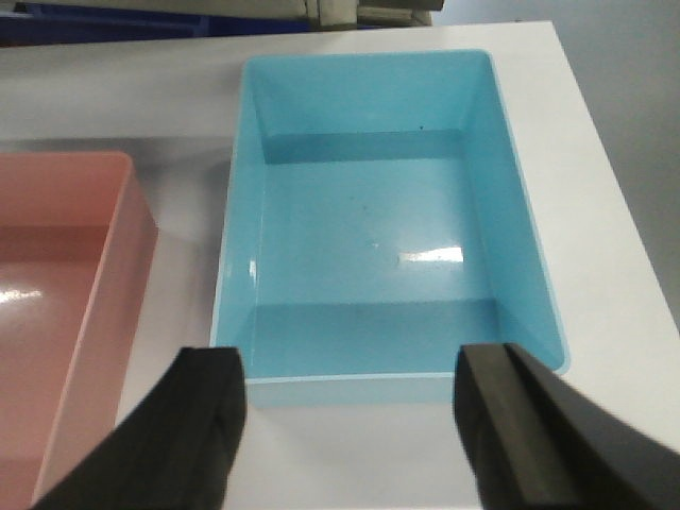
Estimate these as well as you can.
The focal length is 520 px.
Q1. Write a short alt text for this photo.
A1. A robot gripper reaches over a white surface holding an empty blue tub and part of a pink one.

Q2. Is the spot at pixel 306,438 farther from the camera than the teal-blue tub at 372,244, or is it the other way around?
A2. The teal-blue tub at 372,244.

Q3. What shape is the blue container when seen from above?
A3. It is roughly rectangular, with rounded corners.

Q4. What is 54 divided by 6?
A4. It is 9.

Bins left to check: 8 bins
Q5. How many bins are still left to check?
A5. There are 8 bins left to check.

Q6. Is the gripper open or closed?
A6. The gripper is open, with a wide gap between its two dark fingers.

